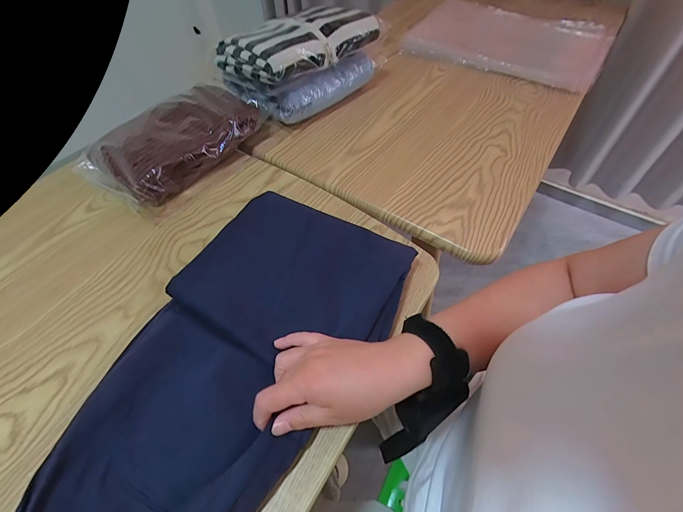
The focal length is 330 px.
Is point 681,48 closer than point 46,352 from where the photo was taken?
No

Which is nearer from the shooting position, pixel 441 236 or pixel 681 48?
pixel 441 236

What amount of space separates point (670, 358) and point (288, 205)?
37.9cm

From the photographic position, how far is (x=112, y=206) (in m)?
0.47

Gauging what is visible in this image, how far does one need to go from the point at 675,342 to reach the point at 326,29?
60.1 cm

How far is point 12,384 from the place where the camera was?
0.32m

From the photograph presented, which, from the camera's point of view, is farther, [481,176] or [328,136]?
[328,136]

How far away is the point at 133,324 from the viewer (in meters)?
0.36

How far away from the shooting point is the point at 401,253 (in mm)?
391

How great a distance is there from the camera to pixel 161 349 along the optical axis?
320mm

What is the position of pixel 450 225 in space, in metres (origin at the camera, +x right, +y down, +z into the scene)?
(0.148, -0.042, 0.439)

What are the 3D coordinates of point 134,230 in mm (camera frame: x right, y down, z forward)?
(-280, -34, 441)

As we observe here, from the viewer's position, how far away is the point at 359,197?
1.574 ft

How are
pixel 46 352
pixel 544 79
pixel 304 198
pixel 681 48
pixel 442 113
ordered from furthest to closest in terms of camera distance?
pixel 681 48, pixel 544 79, pixel 442 113, pixel 304 198, pixel 46 352

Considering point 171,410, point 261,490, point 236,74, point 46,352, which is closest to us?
point 261,490

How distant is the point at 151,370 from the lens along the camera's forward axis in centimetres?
30.8

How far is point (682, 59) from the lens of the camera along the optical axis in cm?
99.3

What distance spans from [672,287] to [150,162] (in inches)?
21.49

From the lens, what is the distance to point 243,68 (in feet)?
1.74

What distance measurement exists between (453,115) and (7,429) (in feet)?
2.40

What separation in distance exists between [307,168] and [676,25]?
1179 millimetres

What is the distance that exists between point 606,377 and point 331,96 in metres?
0.56

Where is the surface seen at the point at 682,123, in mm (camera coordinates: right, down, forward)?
(1157, -451, 1105)
